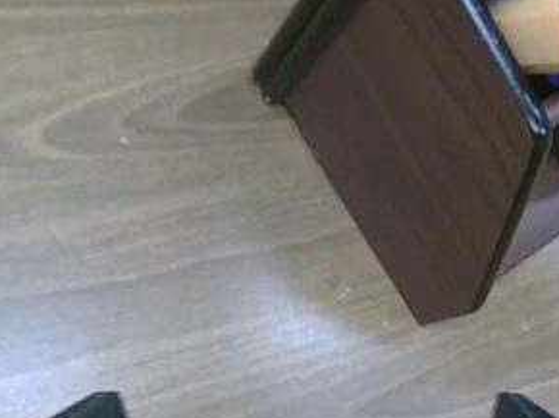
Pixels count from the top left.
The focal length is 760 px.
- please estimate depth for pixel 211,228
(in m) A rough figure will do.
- Approximately 0.33 metres
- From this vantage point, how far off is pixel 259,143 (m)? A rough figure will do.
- Approximately 0.34 metres
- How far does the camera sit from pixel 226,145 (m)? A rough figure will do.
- Approximately 0.34 metres
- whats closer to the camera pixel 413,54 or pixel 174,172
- Pixel 413,54
